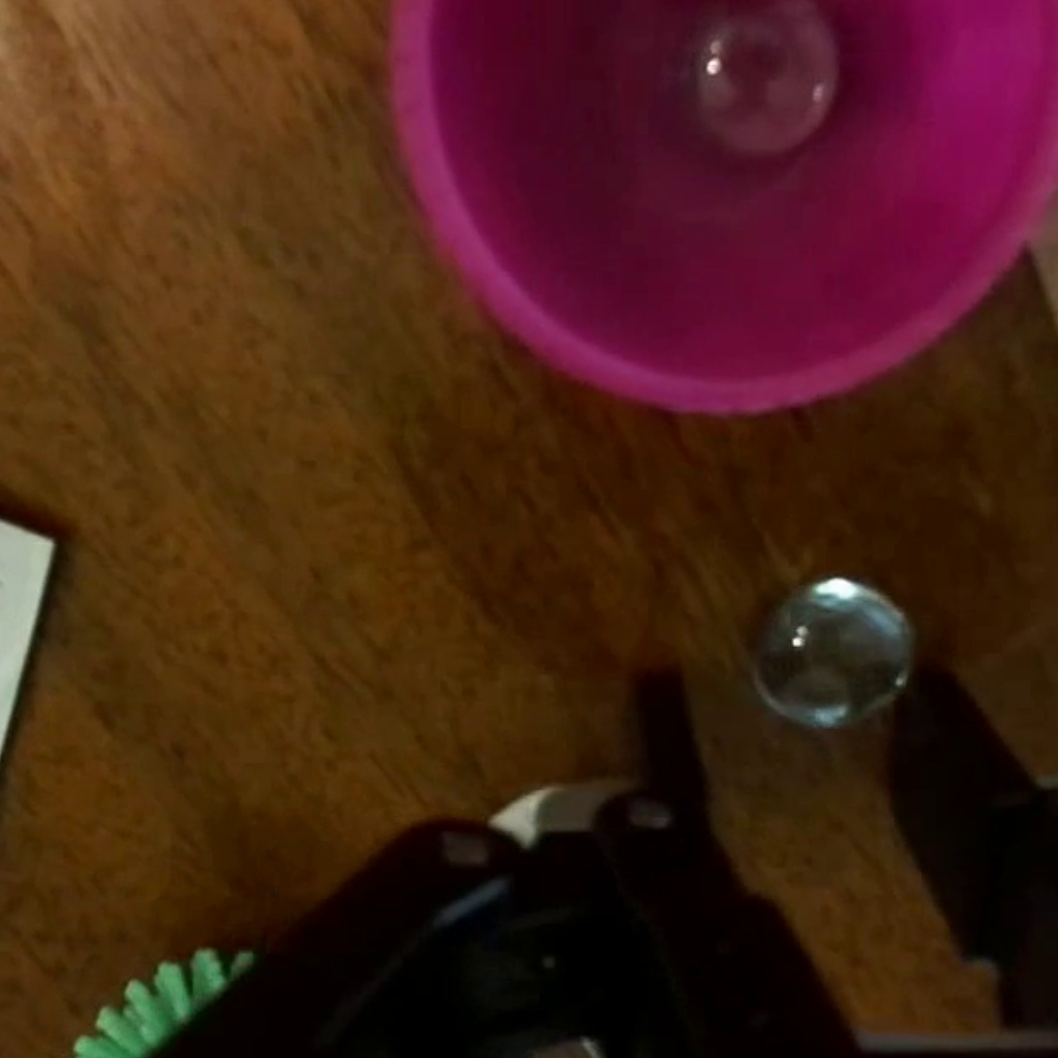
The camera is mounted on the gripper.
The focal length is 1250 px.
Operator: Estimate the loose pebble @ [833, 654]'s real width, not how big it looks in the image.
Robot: 21 mm
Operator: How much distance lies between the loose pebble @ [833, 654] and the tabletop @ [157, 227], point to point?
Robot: 98 mm
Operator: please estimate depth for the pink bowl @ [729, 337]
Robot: 128 mm
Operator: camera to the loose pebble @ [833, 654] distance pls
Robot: 165 mm
